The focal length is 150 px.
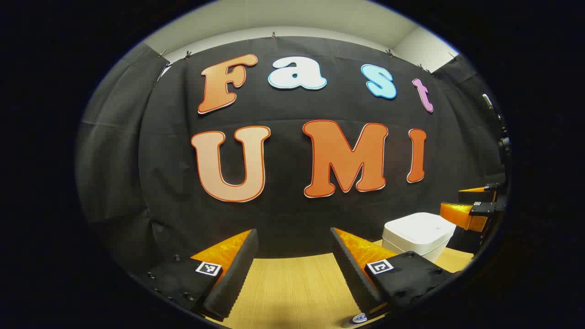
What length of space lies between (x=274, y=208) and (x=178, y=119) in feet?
1.994

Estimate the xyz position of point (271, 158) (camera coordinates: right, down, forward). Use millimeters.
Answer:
(-72, -37, 495)

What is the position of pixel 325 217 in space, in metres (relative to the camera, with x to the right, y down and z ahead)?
(0.124, 0.209, 0.512)

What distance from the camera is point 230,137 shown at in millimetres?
489

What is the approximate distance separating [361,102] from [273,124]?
1.238ft

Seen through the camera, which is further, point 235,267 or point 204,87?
point 204,87

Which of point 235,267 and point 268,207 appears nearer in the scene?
point 235,267

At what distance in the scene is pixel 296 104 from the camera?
0.495 meters

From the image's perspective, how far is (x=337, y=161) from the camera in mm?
501

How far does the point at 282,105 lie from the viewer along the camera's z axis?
1.618 ft

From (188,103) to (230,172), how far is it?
431 mm

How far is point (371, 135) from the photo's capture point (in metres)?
0.505

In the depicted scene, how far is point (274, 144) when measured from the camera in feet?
1.622

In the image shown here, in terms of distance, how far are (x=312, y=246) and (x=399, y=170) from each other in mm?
521

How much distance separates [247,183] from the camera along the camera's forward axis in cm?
49.2

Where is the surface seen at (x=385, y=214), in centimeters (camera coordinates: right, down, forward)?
(40.7, 22.6, 51.5)

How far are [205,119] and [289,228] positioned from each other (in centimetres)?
58.7

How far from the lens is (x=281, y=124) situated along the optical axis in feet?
1.621

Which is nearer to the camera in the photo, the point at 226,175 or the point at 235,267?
the point at 235,267

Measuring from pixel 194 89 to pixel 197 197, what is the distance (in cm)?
56.2

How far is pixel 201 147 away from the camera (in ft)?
1.591
